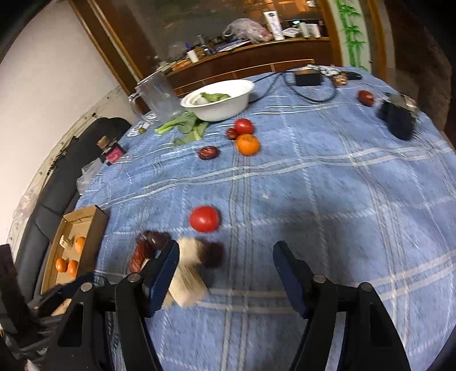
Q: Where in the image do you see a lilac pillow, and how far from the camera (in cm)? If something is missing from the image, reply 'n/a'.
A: n/a
